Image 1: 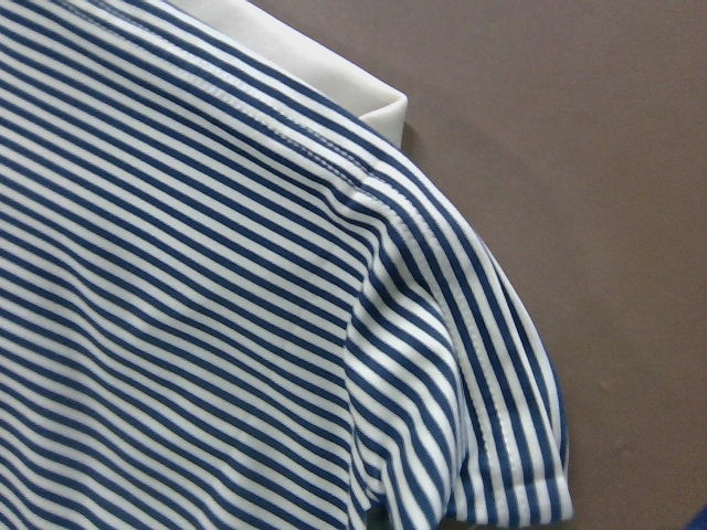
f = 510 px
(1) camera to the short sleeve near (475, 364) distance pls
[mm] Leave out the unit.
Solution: 185
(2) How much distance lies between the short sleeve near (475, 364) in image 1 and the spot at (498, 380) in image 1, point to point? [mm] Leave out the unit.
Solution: 10
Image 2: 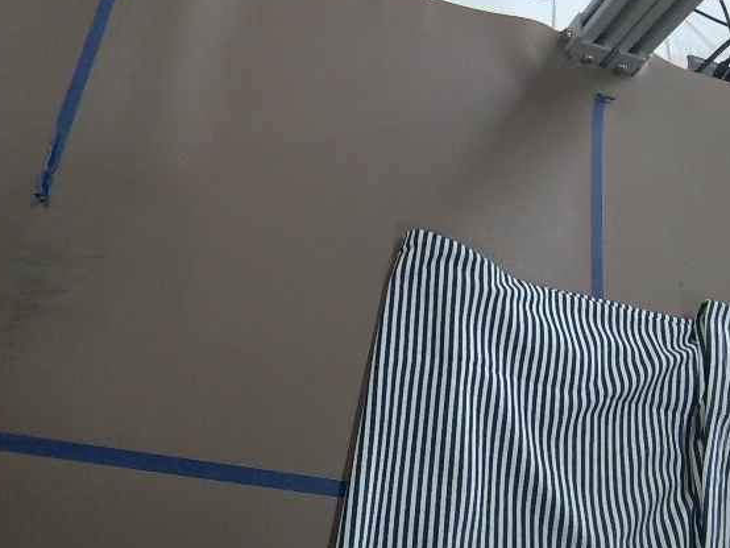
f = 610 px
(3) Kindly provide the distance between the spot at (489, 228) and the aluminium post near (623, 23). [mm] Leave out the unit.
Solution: 201
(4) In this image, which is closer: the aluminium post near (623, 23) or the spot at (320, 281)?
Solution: spot at (320, 281)
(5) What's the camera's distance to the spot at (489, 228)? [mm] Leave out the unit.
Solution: 462
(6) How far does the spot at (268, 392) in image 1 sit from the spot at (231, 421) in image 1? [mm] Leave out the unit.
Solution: 19
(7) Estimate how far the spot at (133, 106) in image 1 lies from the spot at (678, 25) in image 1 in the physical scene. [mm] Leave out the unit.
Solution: 222
